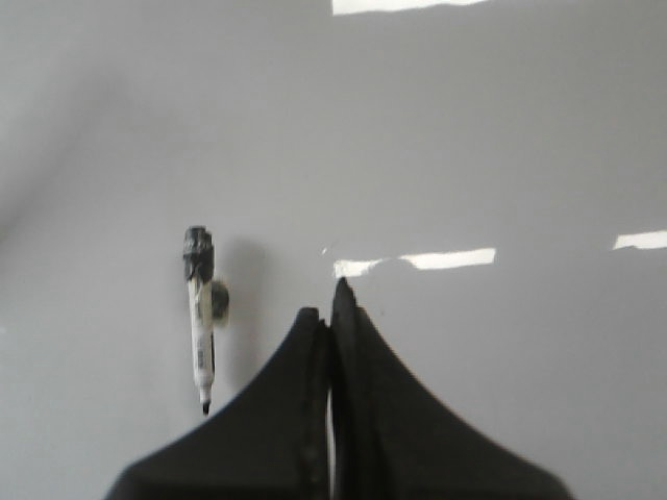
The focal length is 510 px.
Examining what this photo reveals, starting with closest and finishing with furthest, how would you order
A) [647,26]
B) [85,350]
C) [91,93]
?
[85,350], [91,93], [647,26]

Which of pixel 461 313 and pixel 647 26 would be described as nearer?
pixel 461 313

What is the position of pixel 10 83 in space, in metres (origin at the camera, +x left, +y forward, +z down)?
(0.249, 0.397, -0.110)

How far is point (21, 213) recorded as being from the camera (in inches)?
15.05

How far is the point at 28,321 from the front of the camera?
0.372 metres

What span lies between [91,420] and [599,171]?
0.432m

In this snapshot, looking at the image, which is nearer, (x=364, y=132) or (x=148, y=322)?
(x=148, y=322)

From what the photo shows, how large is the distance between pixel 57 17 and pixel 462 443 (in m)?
0.459

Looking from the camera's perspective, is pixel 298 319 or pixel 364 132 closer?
pixel 298 319

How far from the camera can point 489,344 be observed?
0.390m

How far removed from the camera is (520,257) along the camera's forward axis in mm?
402

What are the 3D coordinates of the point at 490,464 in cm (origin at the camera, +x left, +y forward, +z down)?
(-1.8, 6.0, 2.8)

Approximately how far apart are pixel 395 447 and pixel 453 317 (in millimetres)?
341

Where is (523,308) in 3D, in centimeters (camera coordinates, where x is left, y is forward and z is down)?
(-14.6, 39.6, 6.3)

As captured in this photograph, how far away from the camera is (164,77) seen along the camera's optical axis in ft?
1.333

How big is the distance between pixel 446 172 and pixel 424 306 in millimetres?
108

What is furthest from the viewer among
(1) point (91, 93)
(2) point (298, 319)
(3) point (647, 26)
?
(3) point (647, 26)

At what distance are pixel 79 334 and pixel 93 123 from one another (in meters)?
0.160

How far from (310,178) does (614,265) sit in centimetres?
24.9

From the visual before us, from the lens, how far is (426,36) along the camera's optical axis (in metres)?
0.429

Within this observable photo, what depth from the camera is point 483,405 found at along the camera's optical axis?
15.04 inches

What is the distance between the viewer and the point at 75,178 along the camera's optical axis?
38.9cm

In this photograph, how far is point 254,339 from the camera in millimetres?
380
